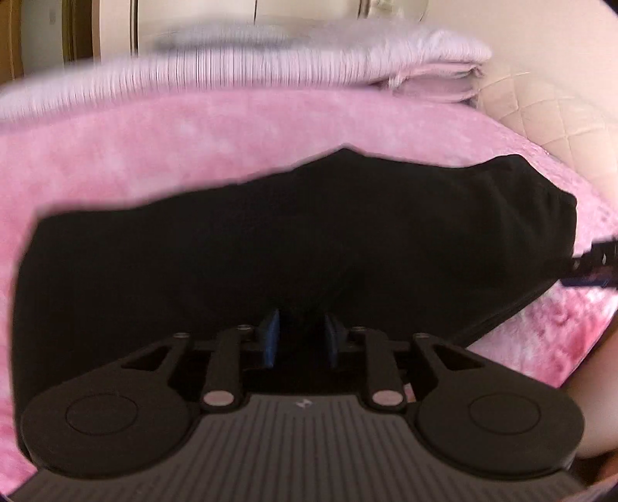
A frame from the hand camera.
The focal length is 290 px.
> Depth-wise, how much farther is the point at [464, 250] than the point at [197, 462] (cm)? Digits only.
18.3
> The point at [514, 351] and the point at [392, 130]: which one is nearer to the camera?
point at [514, 351]
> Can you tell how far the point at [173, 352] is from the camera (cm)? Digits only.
7.9
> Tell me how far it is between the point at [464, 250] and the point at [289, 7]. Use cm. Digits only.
218.9
